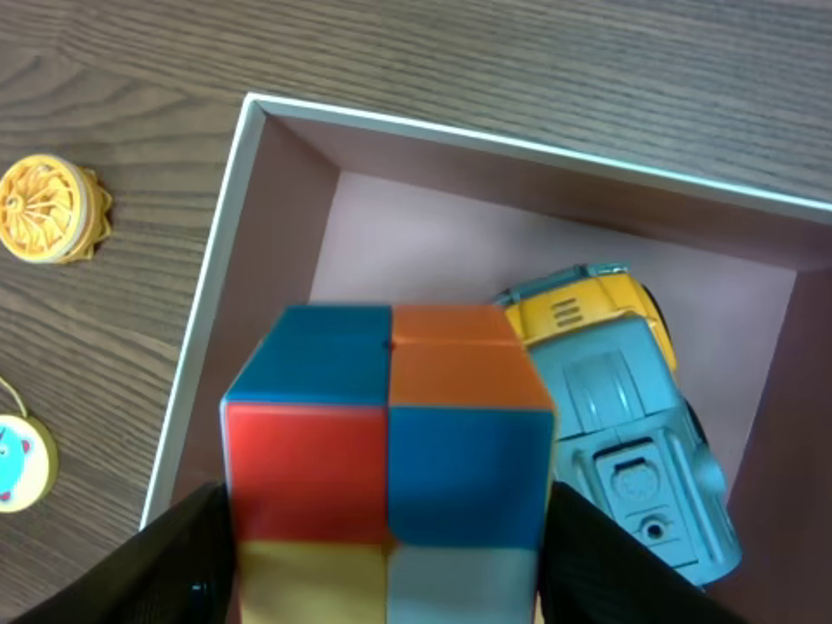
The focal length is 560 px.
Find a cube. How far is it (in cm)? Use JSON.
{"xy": [305, 449], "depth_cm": 8.6}
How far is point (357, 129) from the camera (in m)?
0.170
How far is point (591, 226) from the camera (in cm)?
22.8
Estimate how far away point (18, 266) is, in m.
0.298
